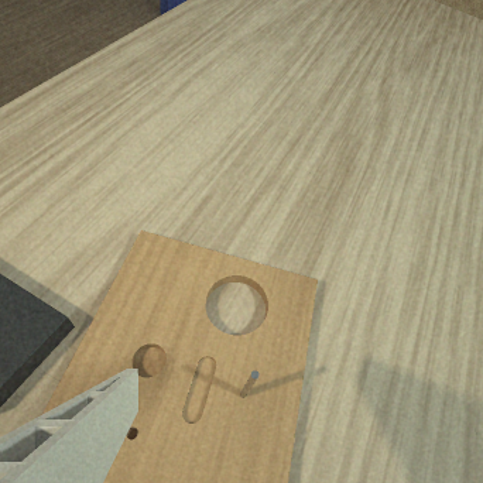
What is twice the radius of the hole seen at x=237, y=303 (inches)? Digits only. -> 2
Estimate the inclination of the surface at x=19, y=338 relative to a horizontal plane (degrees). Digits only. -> 0
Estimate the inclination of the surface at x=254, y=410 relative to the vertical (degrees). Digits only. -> 90
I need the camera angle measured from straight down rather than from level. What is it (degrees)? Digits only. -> 33
